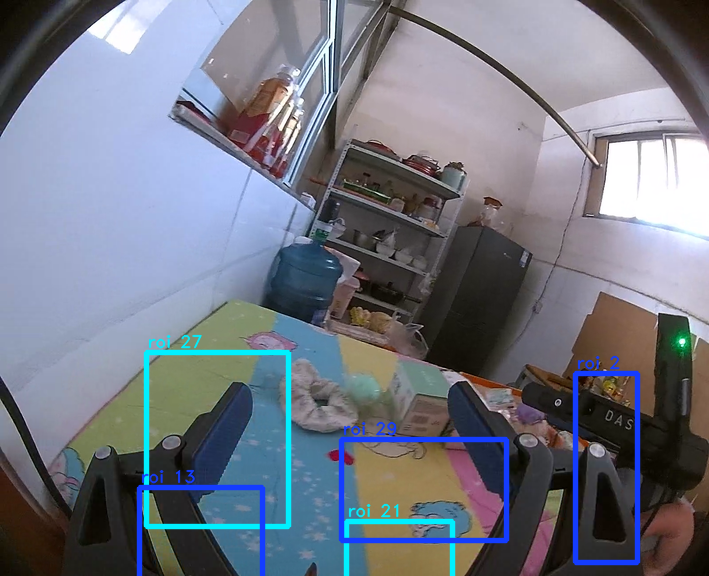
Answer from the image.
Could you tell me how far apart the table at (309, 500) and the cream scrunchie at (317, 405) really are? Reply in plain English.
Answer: The distance separating the table at (309, 500) and the cream scrunchie at (317, 405) is roughly 0.123 m.
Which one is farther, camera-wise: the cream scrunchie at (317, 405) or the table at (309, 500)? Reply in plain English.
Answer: Comparing the cream scrunchie at (317, 405) with the table at (309, 500), the object at greater depth is the cream scrunchie.
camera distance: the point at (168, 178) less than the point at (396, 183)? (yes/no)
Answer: Yes
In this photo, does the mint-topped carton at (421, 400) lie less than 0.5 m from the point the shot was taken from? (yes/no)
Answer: Yes
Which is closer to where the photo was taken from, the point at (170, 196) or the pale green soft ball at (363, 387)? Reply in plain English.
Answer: Between the point at (170, 196) and the pale green soft ball at (363, 387), the one closer to the camera is the point at (170, 196).
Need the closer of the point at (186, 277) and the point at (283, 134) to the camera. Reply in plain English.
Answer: Out of the point at (186, 277) and the point at (283, 134), closest to the camera is the point at (186, 277).
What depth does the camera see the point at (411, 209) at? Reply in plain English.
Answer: The distance from the camera to the point at (411, 209) comes out to 2.250 m.
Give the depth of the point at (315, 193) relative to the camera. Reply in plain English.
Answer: The z-distance from the camera to the point at (315, 193) is 1.958 m.
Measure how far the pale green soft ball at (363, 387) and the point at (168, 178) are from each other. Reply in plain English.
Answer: A straight line from the pale green soft ball at (363, 387) to the point at (168, 178) would be 0.312 m long.
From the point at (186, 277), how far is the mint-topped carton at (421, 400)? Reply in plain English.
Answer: Straight-line distance, the point at (186, 277) to the mint-topped carton at (421, 400): 0.335 m.
